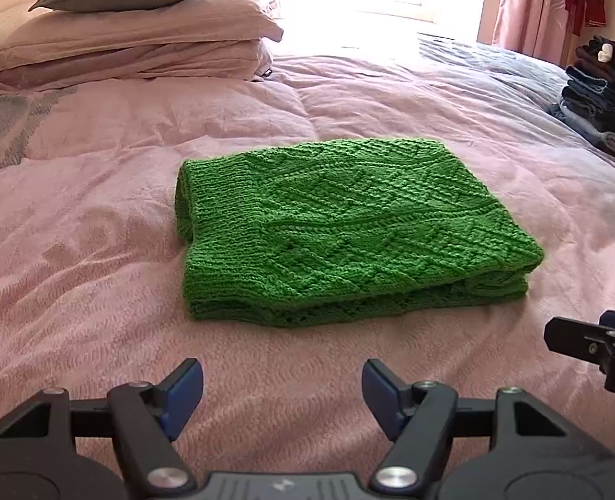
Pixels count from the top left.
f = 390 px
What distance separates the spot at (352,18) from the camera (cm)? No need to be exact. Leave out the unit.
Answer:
203
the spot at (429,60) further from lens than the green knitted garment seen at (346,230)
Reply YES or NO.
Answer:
YES.
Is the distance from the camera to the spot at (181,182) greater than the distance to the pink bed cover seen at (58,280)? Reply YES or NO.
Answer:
YES.
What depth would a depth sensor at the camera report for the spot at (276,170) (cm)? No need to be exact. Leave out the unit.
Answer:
33
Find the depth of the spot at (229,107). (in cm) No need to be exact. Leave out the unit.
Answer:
59
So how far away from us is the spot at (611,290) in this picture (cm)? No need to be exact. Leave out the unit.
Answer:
33
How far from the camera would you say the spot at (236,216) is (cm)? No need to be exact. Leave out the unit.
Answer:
29
